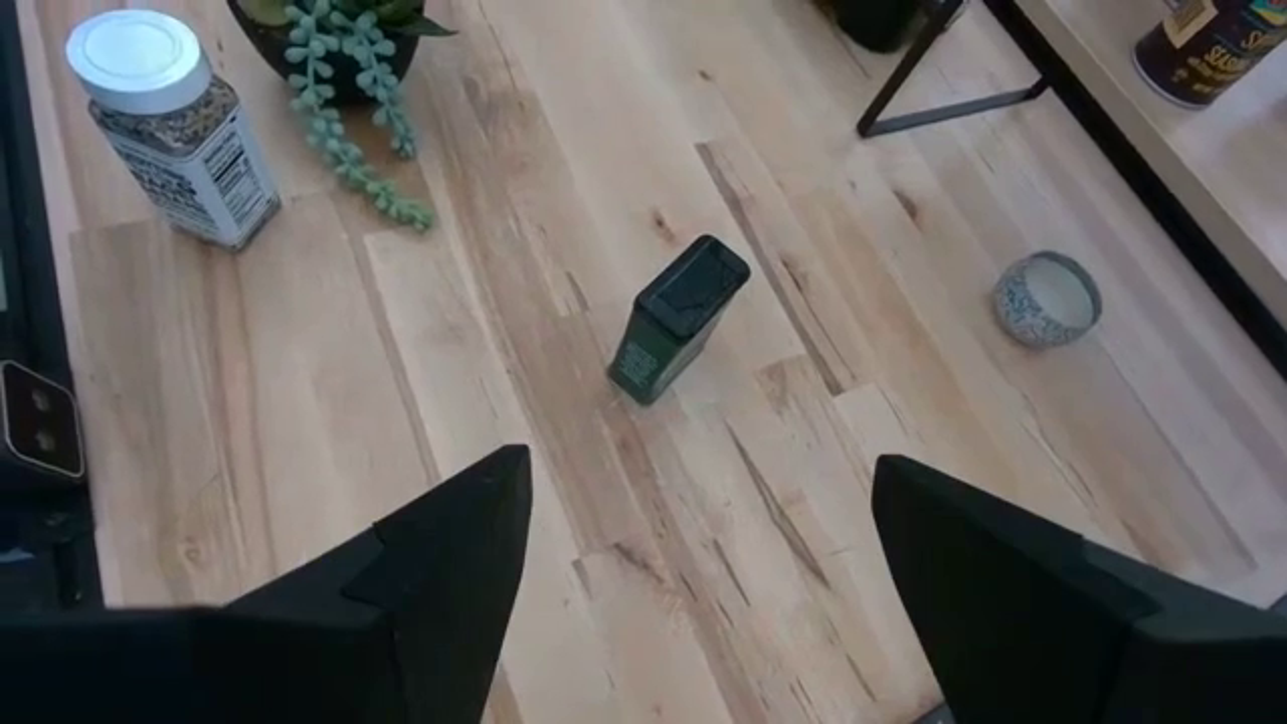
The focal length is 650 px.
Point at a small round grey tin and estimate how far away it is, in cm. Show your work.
Location: (1048, 302)
Opposite edges: (1012, 266), (1081, 336)
Size in pixels = √((1081 − 1012)² + (336 − 266)²) = 98 px
Actual size ≈ 6.1 cm
Depth = focal length × actual size / size in pixels = 650 × 6.1 / 98 = 40.5 cm
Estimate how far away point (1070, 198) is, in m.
0.508
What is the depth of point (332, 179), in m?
0.372
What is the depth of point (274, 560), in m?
0.287
